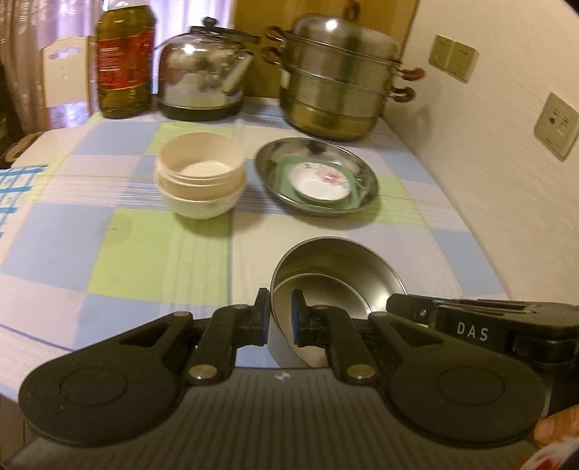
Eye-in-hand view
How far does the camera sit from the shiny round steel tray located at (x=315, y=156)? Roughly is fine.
0.51 meters
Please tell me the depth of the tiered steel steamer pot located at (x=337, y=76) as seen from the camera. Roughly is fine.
0.48 meters
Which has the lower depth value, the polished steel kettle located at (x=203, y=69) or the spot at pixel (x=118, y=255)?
the spot at pixel (x=118, y=255)
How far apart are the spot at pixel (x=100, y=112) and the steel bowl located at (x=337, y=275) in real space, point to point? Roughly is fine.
0.69 meters
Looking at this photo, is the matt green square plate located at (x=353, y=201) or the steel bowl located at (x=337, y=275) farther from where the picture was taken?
the matt green square plate
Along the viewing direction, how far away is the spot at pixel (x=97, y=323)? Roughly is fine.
0.23 meters
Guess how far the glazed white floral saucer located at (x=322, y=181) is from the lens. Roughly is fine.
0.47 meters
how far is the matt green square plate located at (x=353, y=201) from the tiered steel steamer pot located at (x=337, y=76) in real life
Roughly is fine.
0.27 meters
